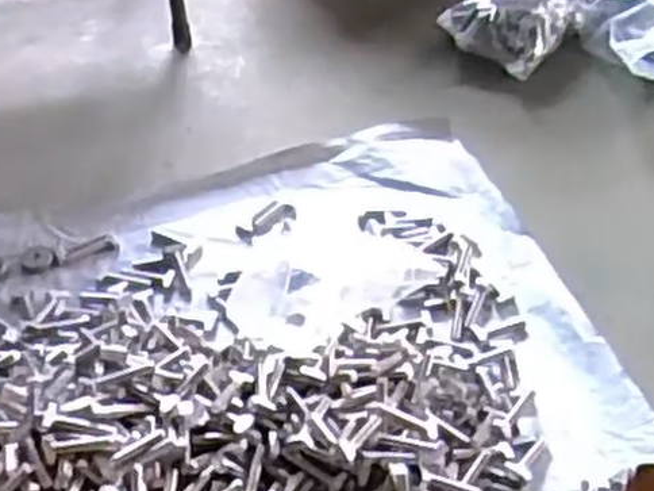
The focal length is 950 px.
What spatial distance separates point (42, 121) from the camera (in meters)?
1.138

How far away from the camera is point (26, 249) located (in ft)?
3.200

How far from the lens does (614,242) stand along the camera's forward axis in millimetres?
1013

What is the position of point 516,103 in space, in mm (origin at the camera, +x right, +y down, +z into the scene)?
(236, -176, 1173)

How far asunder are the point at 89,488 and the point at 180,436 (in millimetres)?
78

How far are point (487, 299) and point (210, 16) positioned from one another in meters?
0.604

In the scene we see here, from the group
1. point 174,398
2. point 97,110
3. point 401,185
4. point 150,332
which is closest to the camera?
point 174,398

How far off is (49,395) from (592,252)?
1.883ft

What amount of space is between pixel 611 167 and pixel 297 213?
371 millimetres

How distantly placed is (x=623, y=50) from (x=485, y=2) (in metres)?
0.186

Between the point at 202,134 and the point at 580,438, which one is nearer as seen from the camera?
the point at 580,438

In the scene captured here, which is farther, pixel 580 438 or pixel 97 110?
pixel 97 110

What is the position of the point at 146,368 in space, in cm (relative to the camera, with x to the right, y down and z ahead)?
(-14.6, 9.9, 78.2)

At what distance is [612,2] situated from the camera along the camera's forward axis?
1234mm

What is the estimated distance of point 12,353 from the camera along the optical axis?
843mm

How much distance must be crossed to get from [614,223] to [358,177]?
28.5 centimetres

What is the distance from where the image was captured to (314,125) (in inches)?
44.86

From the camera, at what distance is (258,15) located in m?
1.308

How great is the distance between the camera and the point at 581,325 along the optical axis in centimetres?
90.0

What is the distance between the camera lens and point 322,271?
944mm

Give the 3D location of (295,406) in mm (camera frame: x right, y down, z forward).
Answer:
(-25, 130, 775)

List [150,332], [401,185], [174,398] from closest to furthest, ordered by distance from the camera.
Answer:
[174,398] < [150,332] < [401,185]

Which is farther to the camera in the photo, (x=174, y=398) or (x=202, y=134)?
(x=202, y=134)
